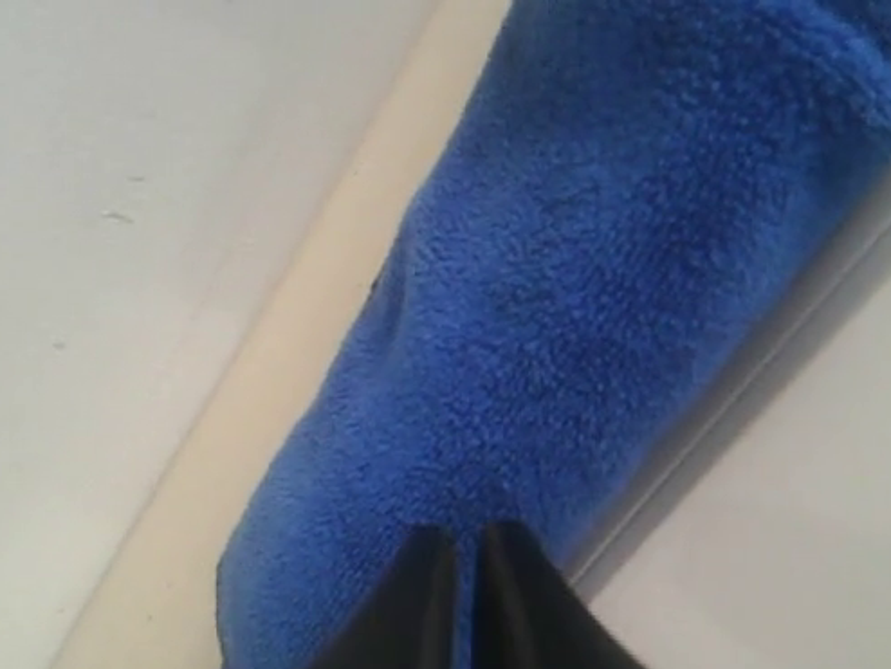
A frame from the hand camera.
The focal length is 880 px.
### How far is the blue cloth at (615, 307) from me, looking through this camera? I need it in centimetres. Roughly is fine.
12

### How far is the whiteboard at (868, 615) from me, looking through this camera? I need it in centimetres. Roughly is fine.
13

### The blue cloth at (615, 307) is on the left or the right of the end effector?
right

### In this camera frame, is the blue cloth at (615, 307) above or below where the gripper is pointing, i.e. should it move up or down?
up

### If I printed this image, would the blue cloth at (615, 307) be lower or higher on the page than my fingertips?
higher

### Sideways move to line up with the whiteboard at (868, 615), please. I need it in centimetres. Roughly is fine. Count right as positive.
6

